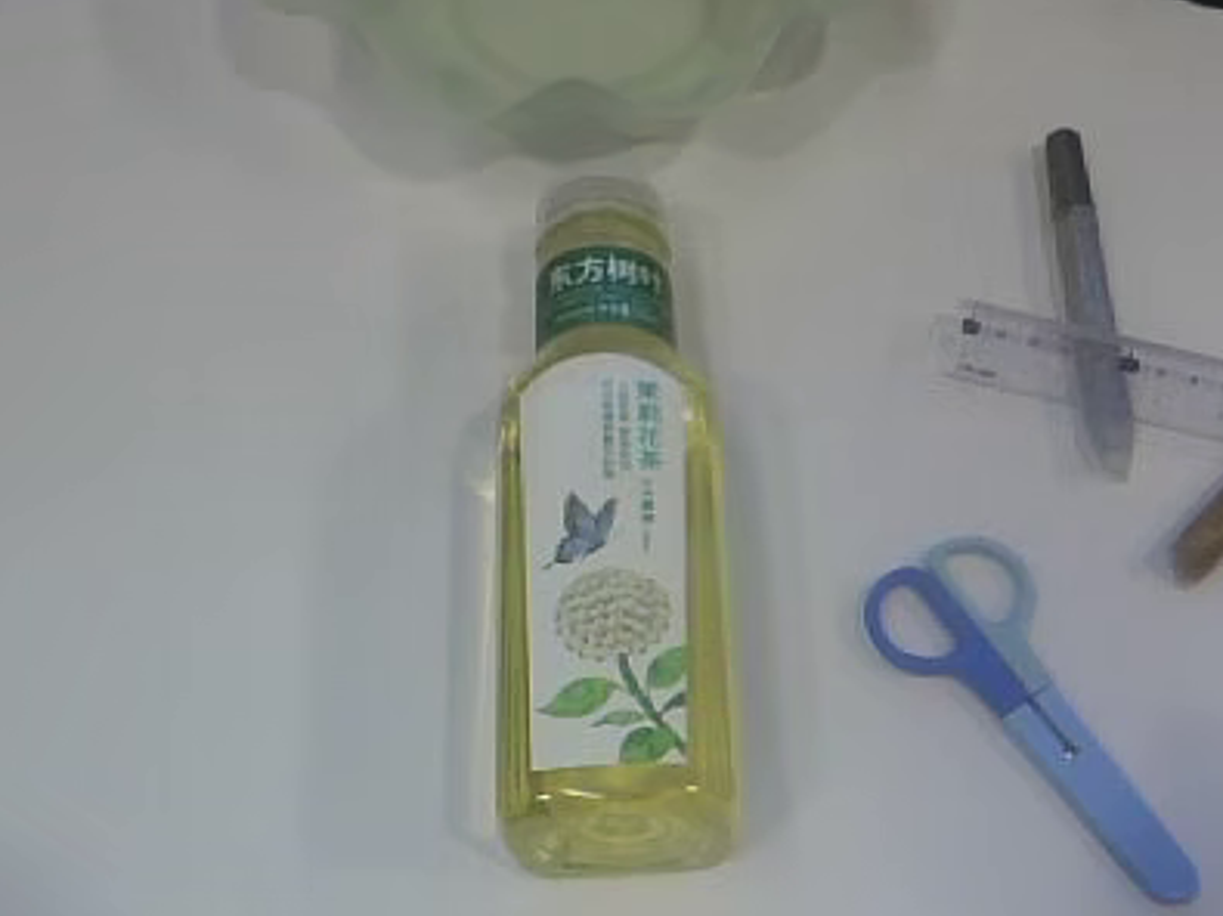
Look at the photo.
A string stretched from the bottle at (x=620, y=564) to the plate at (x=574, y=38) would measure 247 millimeters.
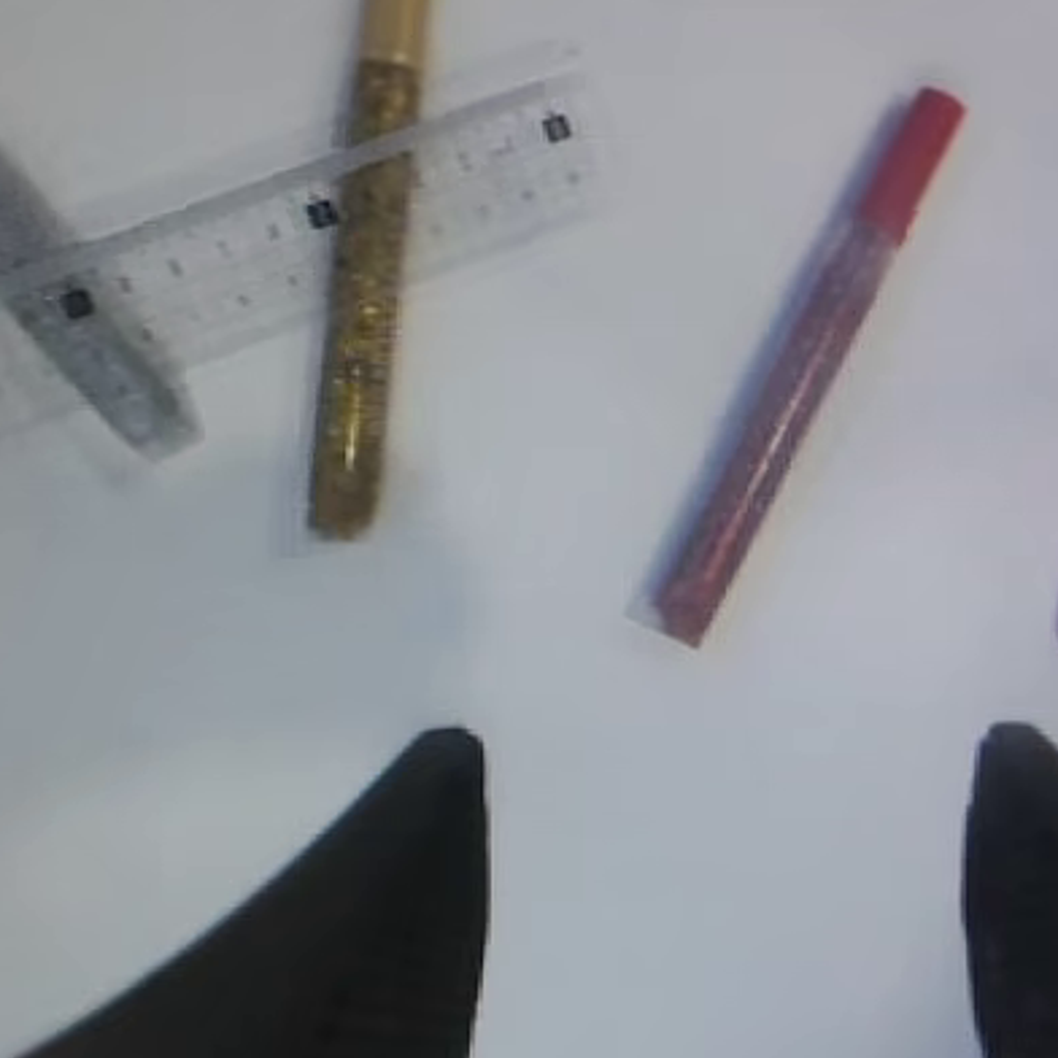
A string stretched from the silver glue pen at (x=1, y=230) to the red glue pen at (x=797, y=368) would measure 163 millimeters.
